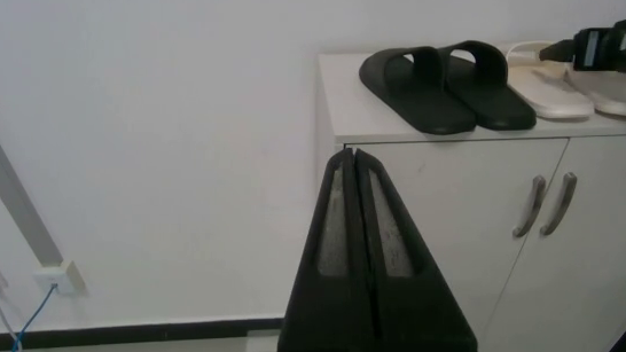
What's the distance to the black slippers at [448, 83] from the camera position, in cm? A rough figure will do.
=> The camera is 42 cm from the black slippers at [448, 83].
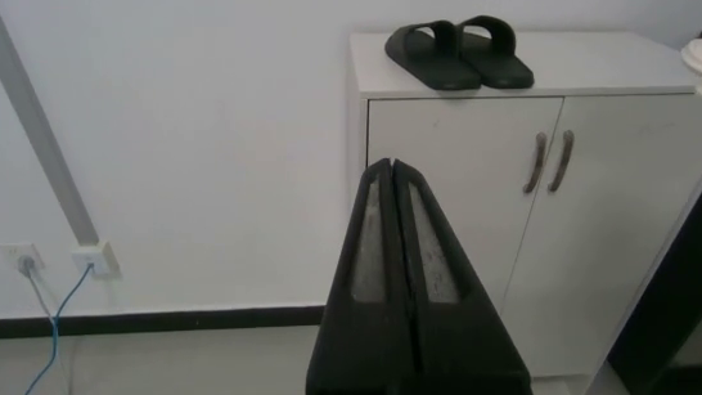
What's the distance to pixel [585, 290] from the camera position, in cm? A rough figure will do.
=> The camera is 69 cm from pixel [585, 290].
